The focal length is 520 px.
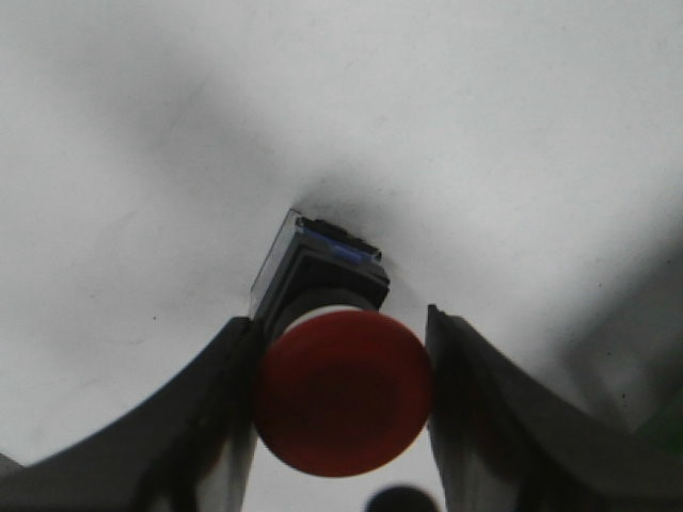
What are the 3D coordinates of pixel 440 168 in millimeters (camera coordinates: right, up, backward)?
(33, 22, -175)

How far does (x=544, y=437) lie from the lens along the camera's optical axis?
7.1 centimetres

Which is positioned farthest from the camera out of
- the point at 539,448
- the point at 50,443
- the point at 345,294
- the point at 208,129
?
the point at 50,443

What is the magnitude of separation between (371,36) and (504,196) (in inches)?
2.76

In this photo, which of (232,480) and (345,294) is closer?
(232,480)

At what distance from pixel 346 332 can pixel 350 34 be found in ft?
0.32

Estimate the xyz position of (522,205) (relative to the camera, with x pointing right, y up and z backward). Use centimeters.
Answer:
(6.3, 0.9, -18.4)

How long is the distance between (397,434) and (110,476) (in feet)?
0.21

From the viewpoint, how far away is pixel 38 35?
14.5cm

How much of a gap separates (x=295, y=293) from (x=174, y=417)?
66mm

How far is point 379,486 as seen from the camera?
0.690 feet

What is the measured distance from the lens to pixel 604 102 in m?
0.18

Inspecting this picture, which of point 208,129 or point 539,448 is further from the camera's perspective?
point 208,129

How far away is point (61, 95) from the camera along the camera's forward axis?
0.15 m

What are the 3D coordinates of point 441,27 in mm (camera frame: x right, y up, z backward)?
(30, 63, -162)

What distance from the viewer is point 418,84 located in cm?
16.6

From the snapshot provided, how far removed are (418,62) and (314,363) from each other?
104 mm

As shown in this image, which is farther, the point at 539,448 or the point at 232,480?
the point at 232,480

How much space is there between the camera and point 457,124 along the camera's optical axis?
171 millimetres

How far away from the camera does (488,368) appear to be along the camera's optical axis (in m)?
0.09

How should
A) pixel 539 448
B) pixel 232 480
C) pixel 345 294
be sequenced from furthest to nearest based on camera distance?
1. pixel 345 294
2. pixel 232 480
3. pixel 539 448

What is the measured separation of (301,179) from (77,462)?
115mm

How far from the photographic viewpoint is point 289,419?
0.344 ft
